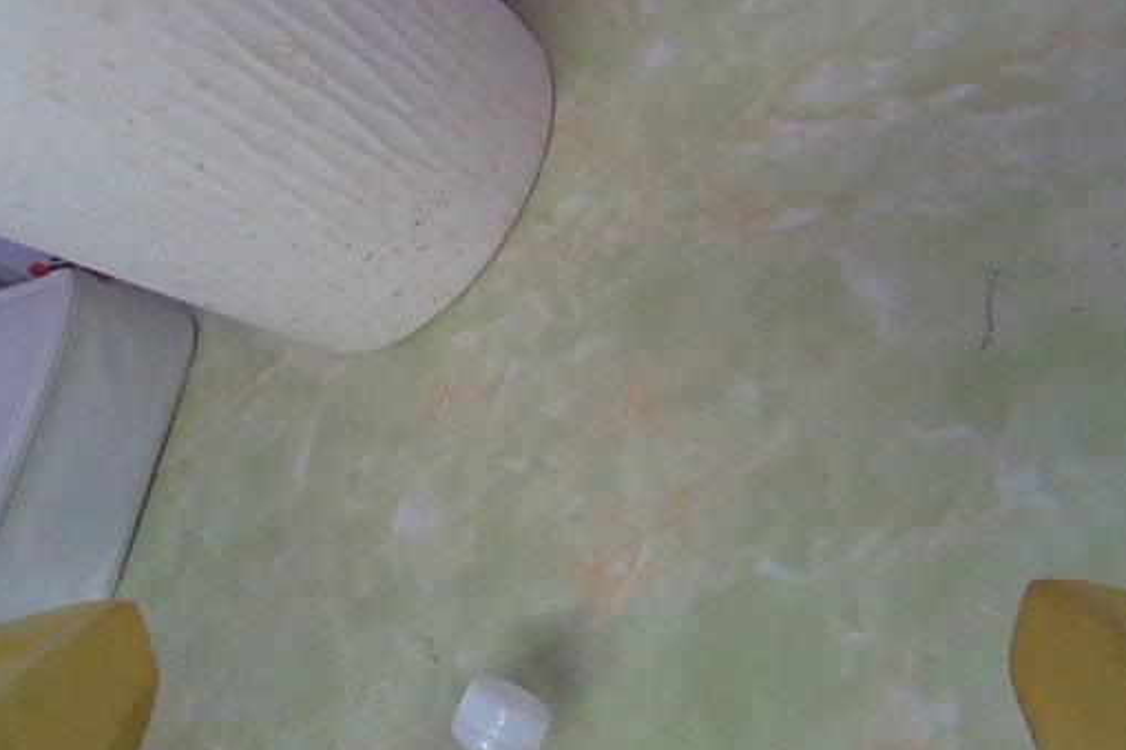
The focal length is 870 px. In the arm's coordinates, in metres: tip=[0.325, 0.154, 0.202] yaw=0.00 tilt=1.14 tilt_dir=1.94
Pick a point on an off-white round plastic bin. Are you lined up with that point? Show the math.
Off-white round plastic bin: at (240, 91)
Going straight down, the gripper lands at: (1043, 748)
Offset right in the image ≈ -0.171 m
Offset up in the image ≈ 0.218 m
Image right, in the arm's axes = (cos(yaw), sin(yaw)) = (cos(0.00), sin(0.00)) = (1.000, 0.000)
Image up, in the arm's axes = (-sin(yaw), cos(yaw)) = (0.000, 1.000)
Move = offset right × image right + offset up × image up = -0.171 × (1.000, 0.000) + 0.218 × (0.000, 1.000) = (-0.171, 0.218) m
New position = tip + move = (0.325, 0.154) + (-0.171, 0.218) = (0.154, 0.372) m
Distance to move = √((-0.171)² + 0.218²) = 0.277 m
Lined up (within 0.02 m)? 0.277 ≥ 0.02, so no
